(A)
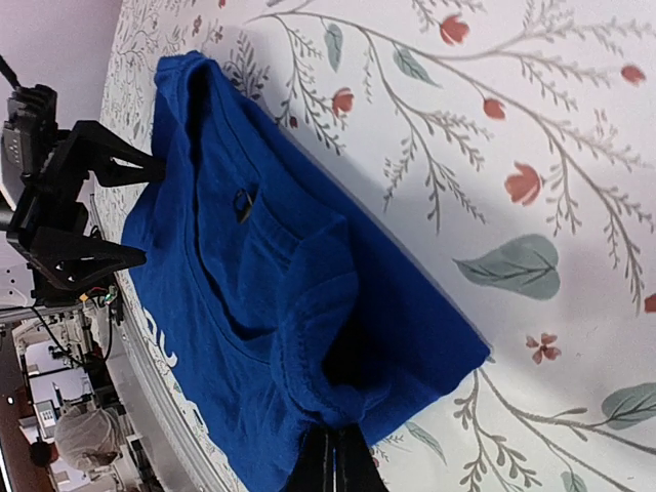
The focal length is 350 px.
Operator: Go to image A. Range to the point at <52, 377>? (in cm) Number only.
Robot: 281.5
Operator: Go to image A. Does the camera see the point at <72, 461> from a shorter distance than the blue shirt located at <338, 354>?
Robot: no
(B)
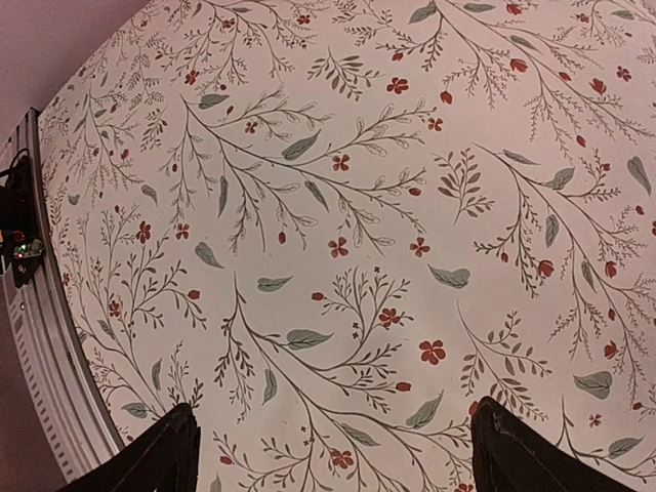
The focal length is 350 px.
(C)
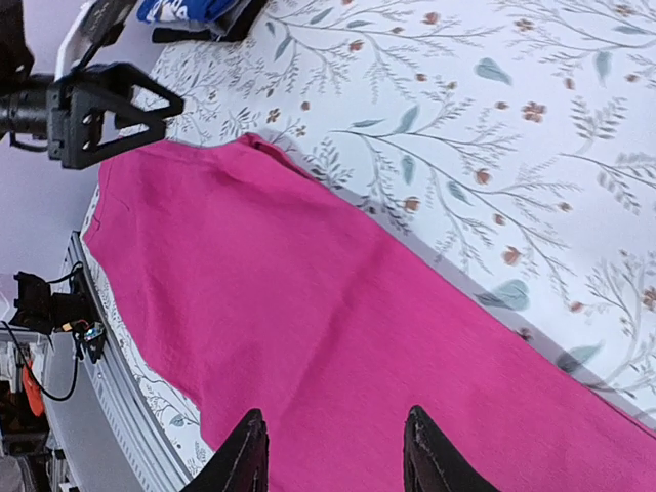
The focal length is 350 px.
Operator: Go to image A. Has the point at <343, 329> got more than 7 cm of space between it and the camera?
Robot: yes
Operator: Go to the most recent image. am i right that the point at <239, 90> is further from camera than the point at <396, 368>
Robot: yes
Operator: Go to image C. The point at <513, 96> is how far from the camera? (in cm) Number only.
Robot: 20.7
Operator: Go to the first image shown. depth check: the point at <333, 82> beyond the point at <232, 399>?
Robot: no
